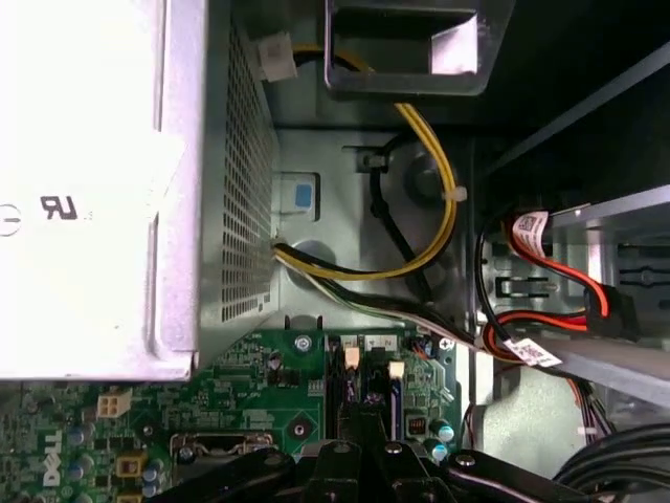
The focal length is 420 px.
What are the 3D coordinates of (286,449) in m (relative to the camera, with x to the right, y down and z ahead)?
(-0.024, 0.097, 0.209)

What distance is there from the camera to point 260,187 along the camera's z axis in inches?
5.89

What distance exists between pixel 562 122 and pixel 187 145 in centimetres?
14.0

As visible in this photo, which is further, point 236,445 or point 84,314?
point 236,445

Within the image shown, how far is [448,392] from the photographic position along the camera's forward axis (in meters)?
0.21

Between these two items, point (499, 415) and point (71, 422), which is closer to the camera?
point (71, 422)

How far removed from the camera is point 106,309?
70mm

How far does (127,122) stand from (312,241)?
15.7 centimetres

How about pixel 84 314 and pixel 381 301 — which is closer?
pixel 84 314

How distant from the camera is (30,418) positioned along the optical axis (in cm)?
20.4

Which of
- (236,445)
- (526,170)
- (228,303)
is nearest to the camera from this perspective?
(228,303)

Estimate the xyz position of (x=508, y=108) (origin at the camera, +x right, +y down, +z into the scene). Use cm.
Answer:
(8.1, -6.9, 19.0)

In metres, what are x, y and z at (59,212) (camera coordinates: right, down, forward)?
(-0.047, -0.008, 0.070)

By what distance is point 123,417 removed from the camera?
0.675 ft

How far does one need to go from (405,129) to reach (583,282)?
12.3 centimetres

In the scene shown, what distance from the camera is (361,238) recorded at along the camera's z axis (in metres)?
0.23

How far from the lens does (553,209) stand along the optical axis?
156 mm

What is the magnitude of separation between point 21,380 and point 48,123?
44 mm

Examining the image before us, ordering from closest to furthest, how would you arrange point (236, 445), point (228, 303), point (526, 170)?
point (228, 303)
point (526, 170)
point (236, 445)

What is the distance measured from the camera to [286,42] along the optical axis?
13.6 centimetres

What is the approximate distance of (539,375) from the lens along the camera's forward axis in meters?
0.23

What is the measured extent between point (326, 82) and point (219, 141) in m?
0.03

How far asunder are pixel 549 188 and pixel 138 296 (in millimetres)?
151
